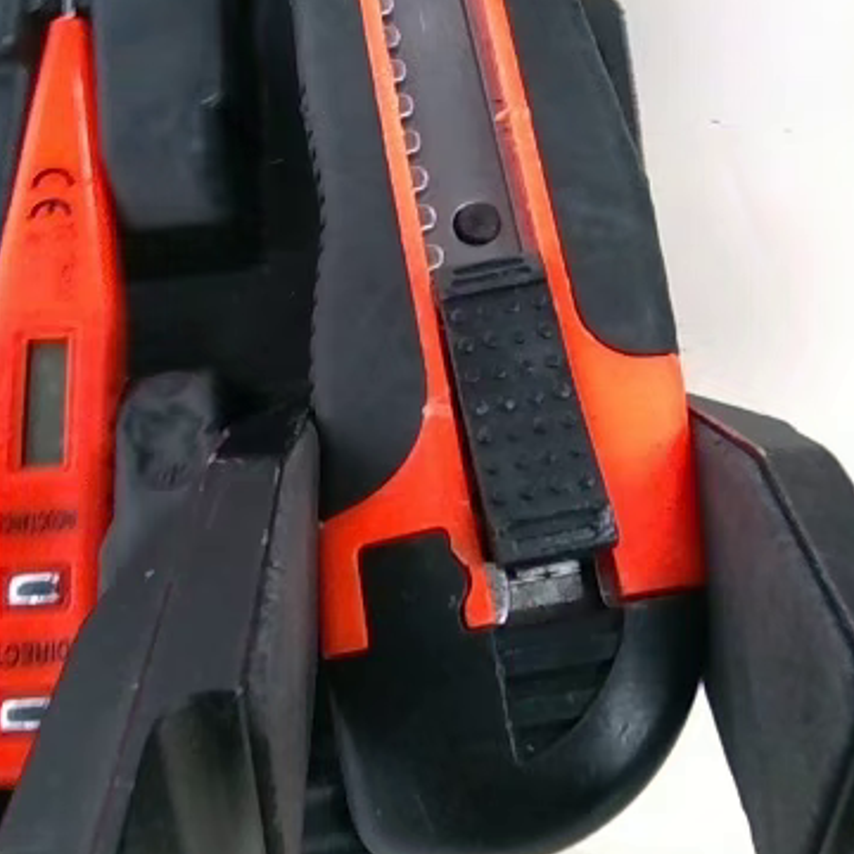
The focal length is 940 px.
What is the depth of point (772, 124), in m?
0.152
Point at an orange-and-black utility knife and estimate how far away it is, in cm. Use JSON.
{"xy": [511, 639], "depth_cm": 8.1}
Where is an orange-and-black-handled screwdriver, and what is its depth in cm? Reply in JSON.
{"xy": [53, 330], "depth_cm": 12.1}
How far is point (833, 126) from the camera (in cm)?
15.1
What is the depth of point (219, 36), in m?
0.135
